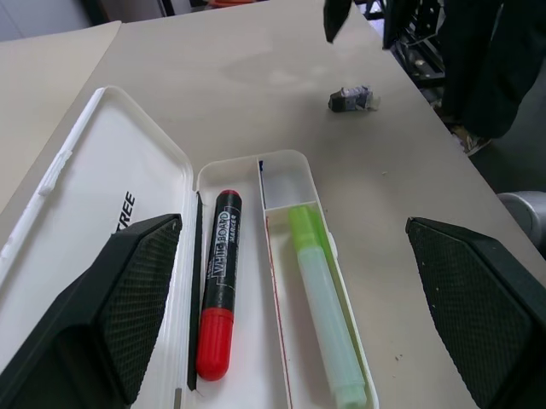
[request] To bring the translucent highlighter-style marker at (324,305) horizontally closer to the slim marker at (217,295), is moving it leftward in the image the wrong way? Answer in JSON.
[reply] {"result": "no"}
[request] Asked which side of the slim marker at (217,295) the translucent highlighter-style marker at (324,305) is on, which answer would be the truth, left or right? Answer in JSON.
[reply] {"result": "right"}
